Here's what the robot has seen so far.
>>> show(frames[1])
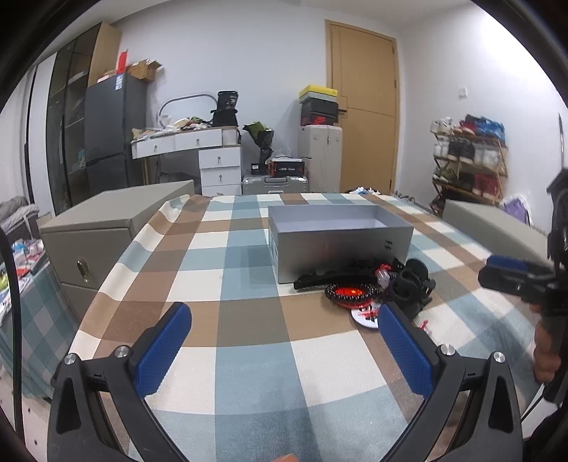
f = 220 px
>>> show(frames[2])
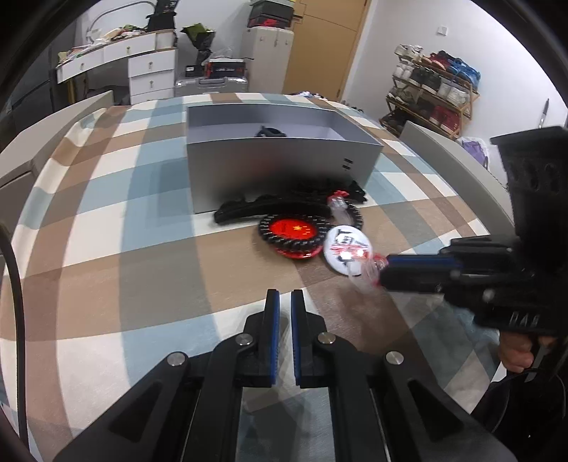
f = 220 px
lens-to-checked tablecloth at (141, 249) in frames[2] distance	0.141 m
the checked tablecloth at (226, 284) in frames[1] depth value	0.249 m
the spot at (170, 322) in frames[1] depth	0.082 m
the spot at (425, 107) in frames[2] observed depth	1.102 m
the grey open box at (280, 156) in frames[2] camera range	0.161 m
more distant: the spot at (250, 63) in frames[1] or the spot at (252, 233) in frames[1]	the spot at (250, 63) in frames[1]
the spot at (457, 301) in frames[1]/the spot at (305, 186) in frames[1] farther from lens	the spot at (305, 186) in frames[1]
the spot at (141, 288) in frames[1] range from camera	0.227 m
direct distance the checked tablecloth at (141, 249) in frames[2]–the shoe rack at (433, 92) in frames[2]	1.692 m
